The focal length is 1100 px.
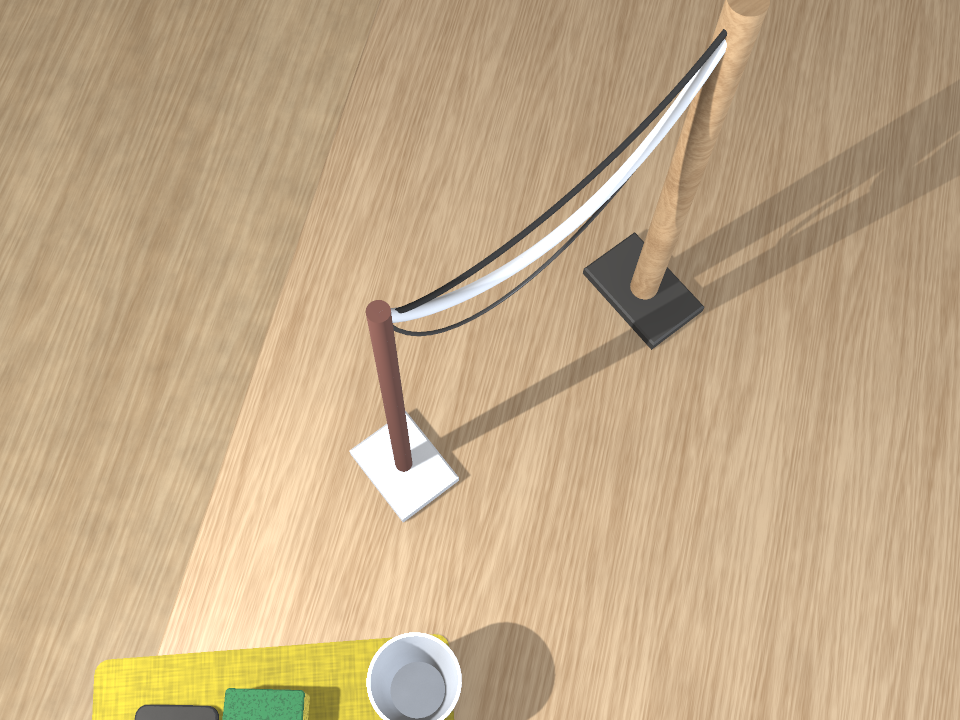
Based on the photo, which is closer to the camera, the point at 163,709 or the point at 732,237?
the point at 163,709

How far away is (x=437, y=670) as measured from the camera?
95.5 cm

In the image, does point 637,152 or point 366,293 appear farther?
point 366,293

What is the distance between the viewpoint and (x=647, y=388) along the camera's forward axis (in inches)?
41.73

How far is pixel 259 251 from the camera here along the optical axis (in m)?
1.994

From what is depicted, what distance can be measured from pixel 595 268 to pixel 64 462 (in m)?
1.136

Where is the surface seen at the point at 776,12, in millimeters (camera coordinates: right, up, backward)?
(330, 387, -1227)

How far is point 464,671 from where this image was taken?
0.960 meters

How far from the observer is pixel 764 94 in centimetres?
118.7

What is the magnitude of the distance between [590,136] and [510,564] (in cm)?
46.2

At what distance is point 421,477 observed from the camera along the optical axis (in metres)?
1.008

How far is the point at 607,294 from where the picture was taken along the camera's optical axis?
108.1 cm

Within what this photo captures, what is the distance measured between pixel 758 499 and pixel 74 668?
118.7 cm

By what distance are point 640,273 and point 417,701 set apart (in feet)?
1.432

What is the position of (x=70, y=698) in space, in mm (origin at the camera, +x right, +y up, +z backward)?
(-634, -524, -1705)

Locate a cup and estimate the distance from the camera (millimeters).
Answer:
[414,678], 952 millimeters

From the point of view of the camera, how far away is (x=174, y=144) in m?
2.074

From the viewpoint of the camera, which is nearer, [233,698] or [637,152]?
[637,152]
